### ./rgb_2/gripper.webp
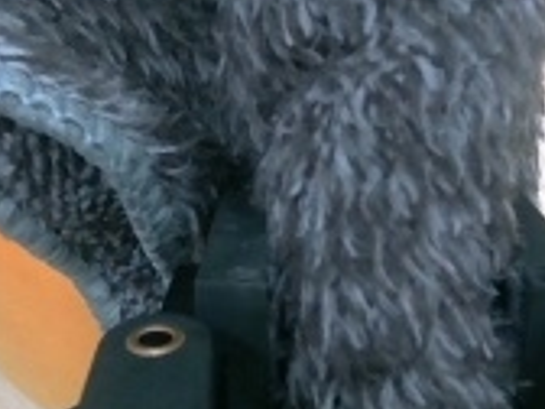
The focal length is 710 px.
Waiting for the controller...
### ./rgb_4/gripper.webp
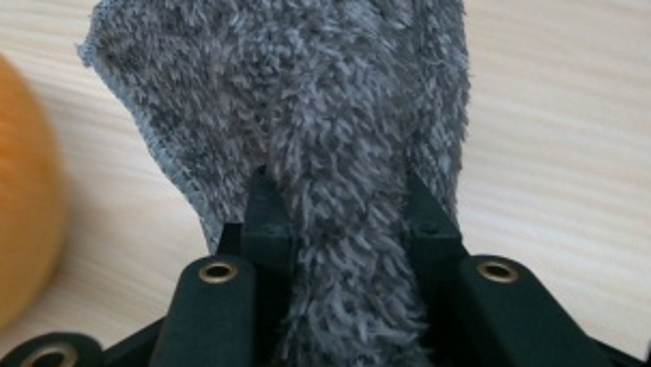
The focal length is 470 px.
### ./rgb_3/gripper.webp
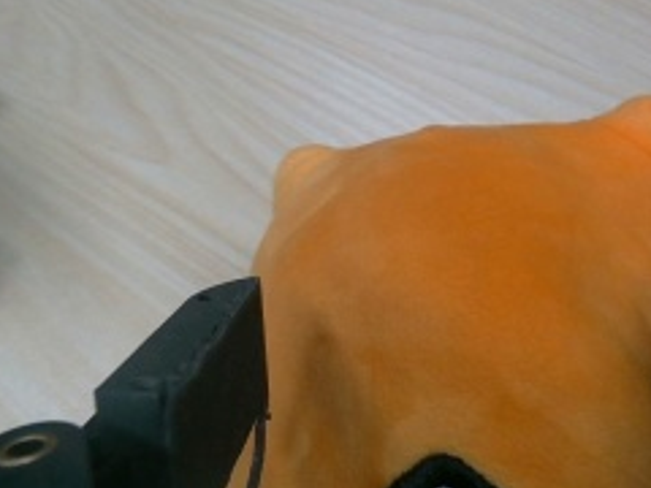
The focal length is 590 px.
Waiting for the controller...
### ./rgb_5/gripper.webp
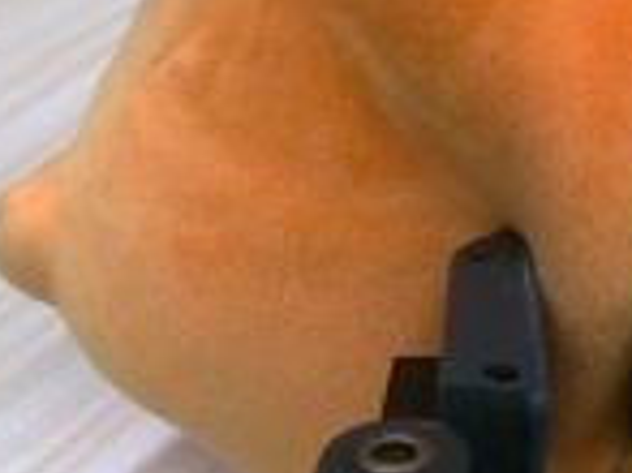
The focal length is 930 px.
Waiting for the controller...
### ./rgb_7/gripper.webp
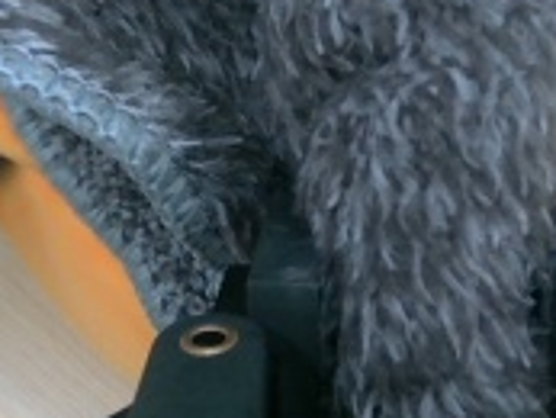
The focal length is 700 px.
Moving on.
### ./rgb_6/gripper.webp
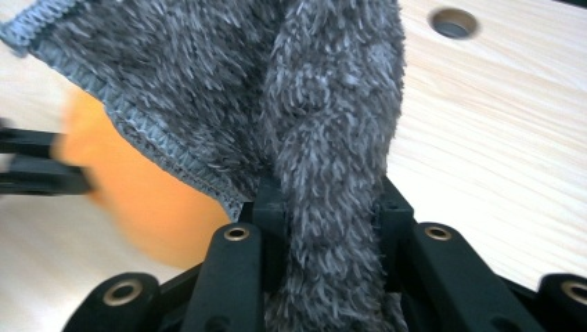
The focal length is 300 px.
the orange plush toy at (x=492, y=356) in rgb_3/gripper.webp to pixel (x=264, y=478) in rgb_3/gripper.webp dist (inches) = 1.8
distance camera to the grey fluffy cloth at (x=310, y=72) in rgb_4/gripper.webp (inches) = 3.5
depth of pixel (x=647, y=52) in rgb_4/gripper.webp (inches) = 11.1
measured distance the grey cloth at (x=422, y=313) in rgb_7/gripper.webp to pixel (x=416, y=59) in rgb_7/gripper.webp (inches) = 1.1
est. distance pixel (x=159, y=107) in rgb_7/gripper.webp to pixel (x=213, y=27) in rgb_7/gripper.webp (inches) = 0.6
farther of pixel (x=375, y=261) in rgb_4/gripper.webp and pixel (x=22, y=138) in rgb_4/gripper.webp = pixel (x=22, y=138) in rgb_4/gripper.webp
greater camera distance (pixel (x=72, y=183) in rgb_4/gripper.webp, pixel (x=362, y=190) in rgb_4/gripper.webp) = pixel (x=72, y=183) in rgb_4/gripper.webp
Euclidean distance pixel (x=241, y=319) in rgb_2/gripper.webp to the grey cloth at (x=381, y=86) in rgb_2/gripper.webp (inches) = 1.2
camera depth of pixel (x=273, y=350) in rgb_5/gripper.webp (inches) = 4.3
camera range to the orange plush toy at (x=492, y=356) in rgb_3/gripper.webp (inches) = 3.4
